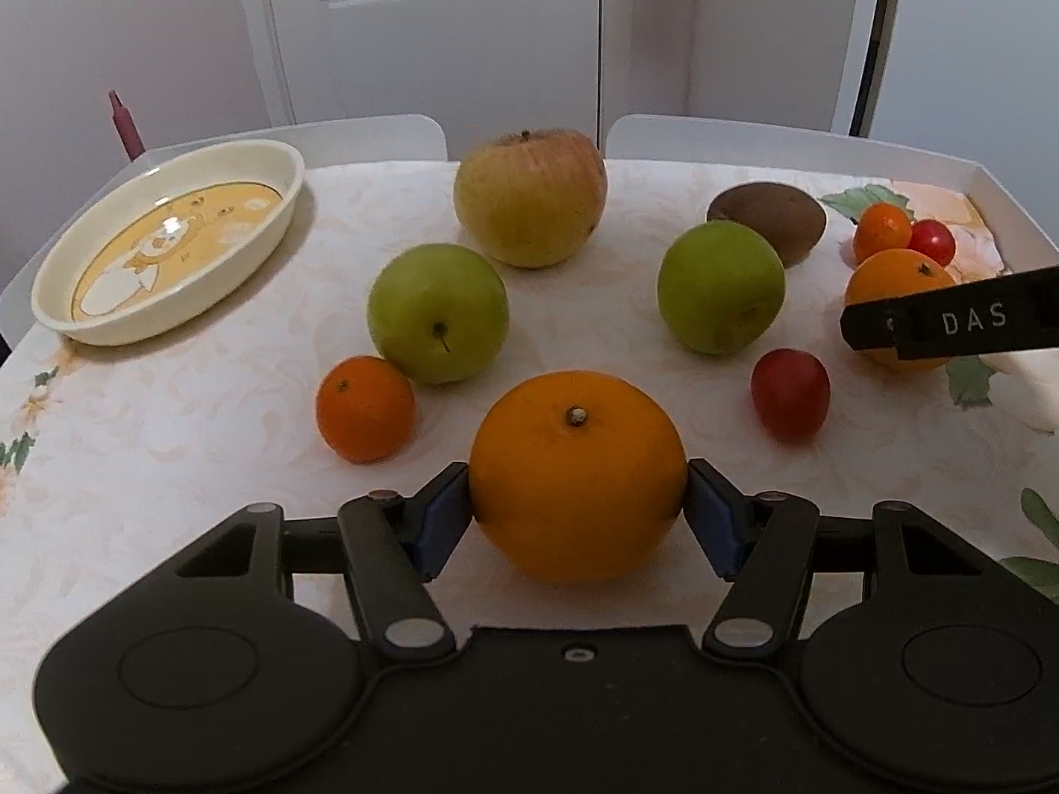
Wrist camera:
* **width of the green apple at pixel column 439, row 302:** 5.3cm
* **nearer to lens (the cream plate / the green apple at pixel column 439, row 302):** the green apple
* **the small orange at pixel column 365, row 410 range from camera:** 17.6cm
